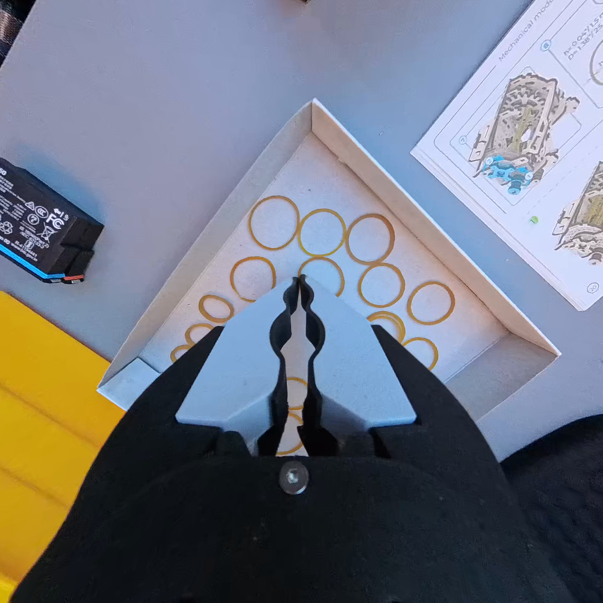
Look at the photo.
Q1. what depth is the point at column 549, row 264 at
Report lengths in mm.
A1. Depth: 146 mm.

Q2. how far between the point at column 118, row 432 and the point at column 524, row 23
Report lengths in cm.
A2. That's roughly 21.9 cm.

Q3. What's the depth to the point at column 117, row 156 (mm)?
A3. 139 mm from the camera.

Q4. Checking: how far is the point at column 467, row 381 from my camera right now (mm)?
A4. 161 mm from the camera.

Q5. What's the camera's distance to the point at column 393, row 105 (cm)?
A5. The point at column 393, row 105 sits about 12.8 cm away.

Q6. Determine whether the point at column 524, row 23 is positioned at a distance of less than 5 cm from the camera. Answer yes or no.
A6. No

